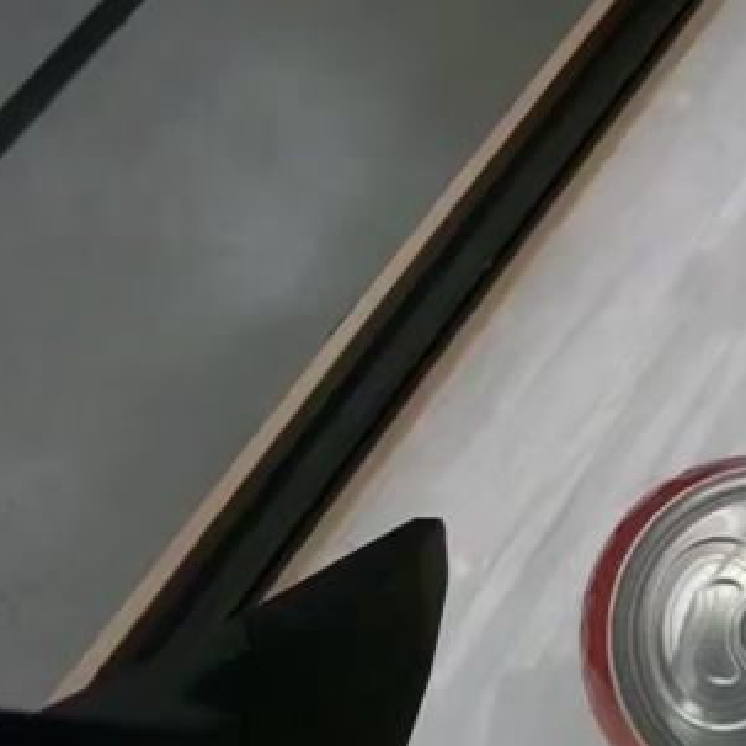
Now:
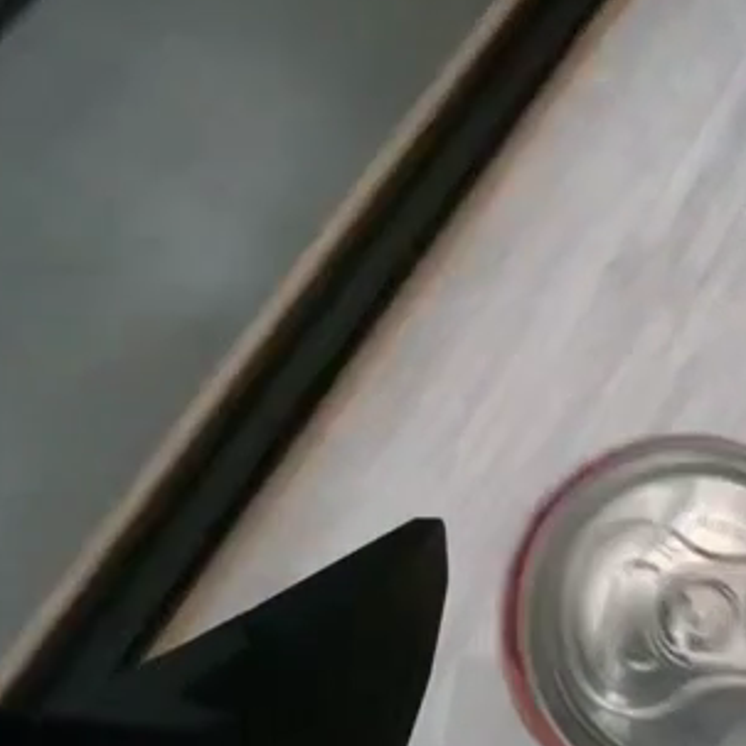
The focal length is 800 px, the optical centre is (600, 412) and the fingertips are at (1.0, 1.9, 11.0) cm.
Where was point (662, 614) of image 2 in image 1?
[743, 631]
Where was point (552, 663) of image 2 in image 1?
[636, 675]
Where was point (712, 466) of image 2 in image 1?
out of view
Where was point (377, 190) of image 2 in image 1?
[462, 201]
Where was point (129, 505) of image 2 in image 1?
[214, 503]
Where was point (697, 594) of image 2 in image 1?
out of view
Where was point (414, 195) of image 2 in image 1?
[497, 207]
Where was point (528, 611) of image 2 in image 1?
[611, 623]
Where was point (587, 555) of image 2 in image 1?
[670, 570]
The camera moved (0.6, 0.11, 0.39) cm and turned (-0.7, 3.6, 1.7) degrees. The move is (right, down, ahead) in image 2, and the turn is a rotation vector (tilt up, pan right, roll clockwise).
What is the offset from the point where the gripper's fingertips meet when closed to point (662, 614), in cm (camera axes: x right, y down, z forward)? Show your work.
Same point in image 1: (743, 631)
Lens distortion: small
Corrected for the turn = (743, 631) rotated by (0.7, -3.6, -1.7) degrees = (697, 615)
Disparity in x = 697 − 662 = 35 px
Pixels from centre = 697 − 600 = 97 px
Depth = (focal length × move right − pixels from centre × move ahead) ÷ disparity = (800 × 0.6 − 97 × 0.39) ÷ 35 = (480 − 37.83) ÷ 35 = 442.17 ÷ 35 = 12.6 cm
Right of the camera = (x − centre x) × depth ÷ focal length = (662 − 600) × 12.6 ÷ 800 = 1.0 cm
Down from the camera = (y − centre y) × depth ÷ focal length = (614 − 412) × 12.6 ÷ 800 = 3.2 cm
From the fingertips = (right, down, depth) − fingertips = (1.0, 3.2, 12.6) − (1.0, 1.9, 11.0) = (0.0, 1.3, 1.6) cm
Between the fingers? maybe
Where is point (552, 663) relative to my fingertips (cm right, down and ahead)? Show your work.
Same point in image 1: (636, 675)
Lens distortion: small
Corrected for the turn = (636, 675) rotated by (0.7, -3.6, -1.7) degrees = (593, 663)
Disparity in x = 593 − 552 = 41 px
Pixels from centre = 593 − 600 = -7 px
Depth = (focal length × move right − pixels from centre × move ahead) ÷ disparity = (800 × 0.6 − (-7) × 0.39) ÷ 41 = (480 − (-2.73)) ÷ 41 = 482.73 ÷ 41 = 11.8 cm
Right of the camera = (x − centre x) × depth ÷ focal length = (552 − 600) × 11.8 ÷ 800 = -0.7 cm
Down from the camera = (y − centre y) × depth ÷ focal length = (663 − 412) × 11.8 ÷ 800 = 3.7 cm
From the fingertips = (right, down, depth) − fingertips = (-0.7, 3.7, 11.8) − (1.0, 1.9, 11.0) = (-1.7, 1.8, 0.8) cm
Between the fingers? no
